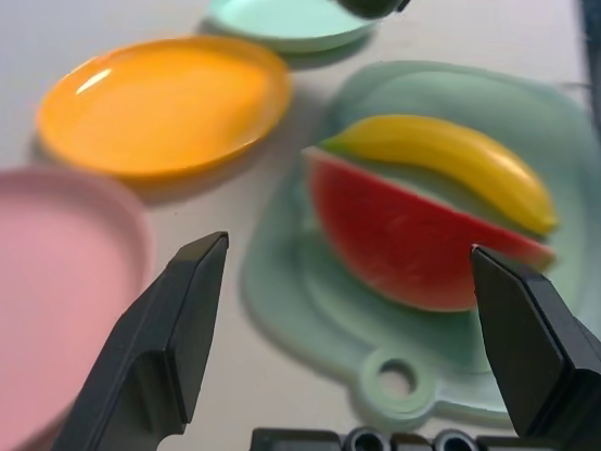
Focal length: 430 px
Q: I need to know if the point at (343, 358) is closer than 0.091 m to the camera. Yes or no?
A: No
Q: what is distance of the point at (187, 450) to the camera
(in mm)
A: 175 mm
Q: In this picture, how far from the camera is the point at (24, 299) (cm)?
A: 22.7 cm
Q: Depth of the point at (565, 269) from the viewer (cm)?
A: 22.5 cm
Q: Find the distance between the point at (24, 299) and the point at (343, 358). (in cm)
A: 16.9 cm
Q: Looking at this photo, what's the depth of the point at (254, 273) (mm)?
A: 236 mm
